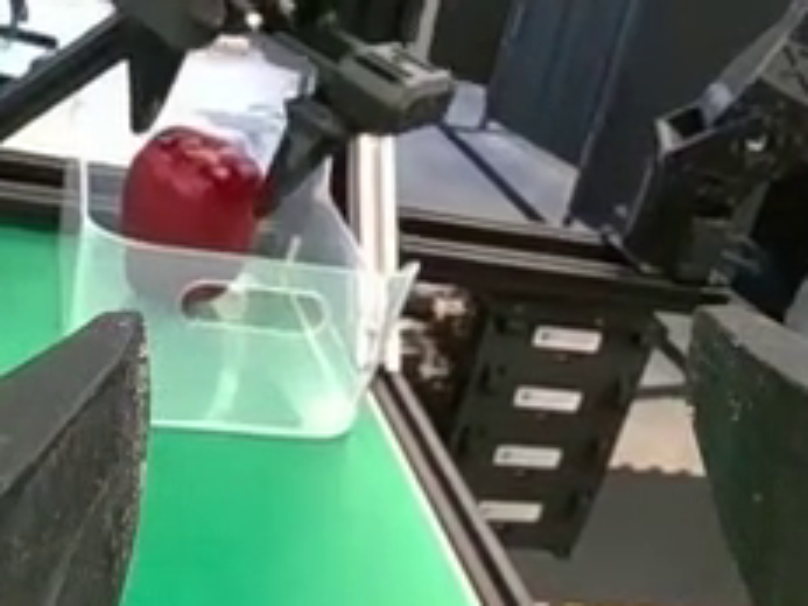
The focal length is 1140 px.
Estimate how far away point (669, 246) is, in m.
0.72
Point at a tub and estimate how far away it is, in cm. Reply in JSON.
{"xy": [243, 338], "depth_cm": 44.6}
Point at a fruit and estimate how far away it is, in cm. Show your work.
Position in the image: (197, 183)
Endpoints: (120, 217), (257, 217)
Apparent span = 257 - 120 = 137 px
Real span ~ 6.2 cm
Depth = focal length * real span / apparent span = 1140 * 6.2 / 137 = 51.6 cm
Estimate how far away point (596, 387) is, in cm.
71.4
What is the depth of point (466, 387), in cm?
69.3
